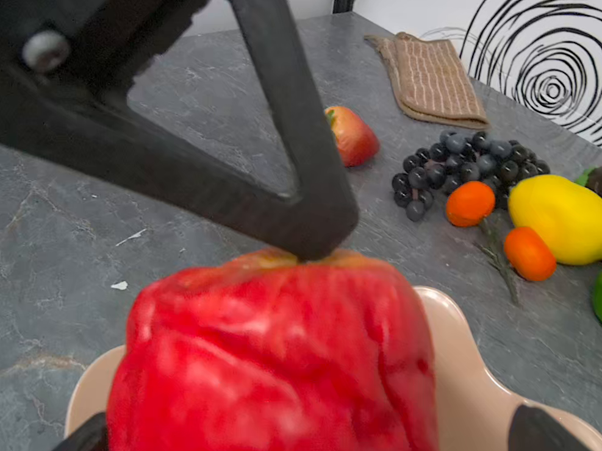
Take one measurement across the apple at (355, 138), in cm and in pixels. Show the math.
Real size ≈ 5.5 cm
Edge pixels: (345, 107), (364, 162)
Size in pixels = √((364 − 345)² + (162 − 107)²) = 58 px
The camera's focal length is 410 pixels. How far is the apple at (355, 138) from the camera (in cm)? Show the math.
Depth = focal length × real size ÷ size in pixels = 410 × 5.5 ÷ 58 = 38.9 cm
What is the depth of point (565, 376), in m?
0.289
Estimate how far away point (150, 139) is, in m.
0.076
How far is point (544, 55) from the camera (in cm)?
60.7
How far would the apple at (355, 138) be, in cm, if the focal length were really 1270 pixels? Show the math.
Depth = focal length × real size ÷ size in pixels = 1270 × 5.5 ÷ 58 = 120.4 cm
